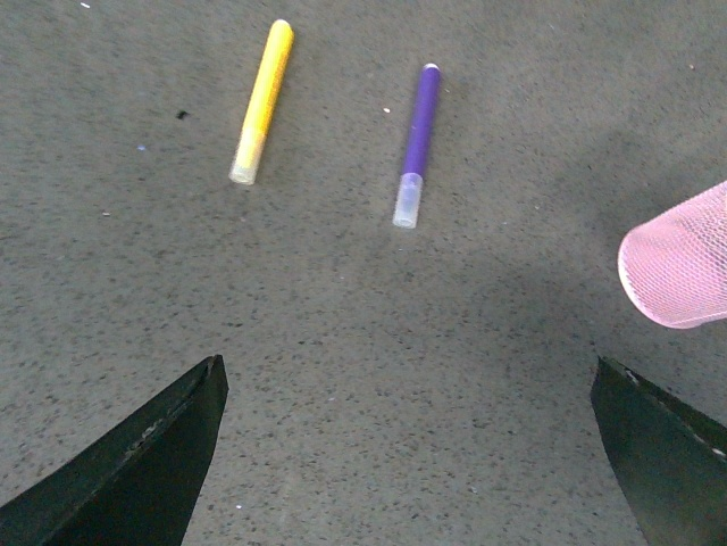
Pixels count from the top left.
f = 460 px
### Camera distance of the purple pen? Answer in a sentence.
I'd say 318 mm.

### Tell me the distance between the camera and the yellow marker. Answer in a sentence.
The camera is 315 mm from the yellow marker.

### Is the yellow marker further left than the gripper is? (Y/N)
Y

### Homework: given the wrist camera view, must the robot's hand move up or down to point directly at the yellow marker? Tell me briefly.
Up.

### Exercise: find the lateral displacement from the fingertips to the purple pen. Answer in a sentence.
It's 29 mm to the right.

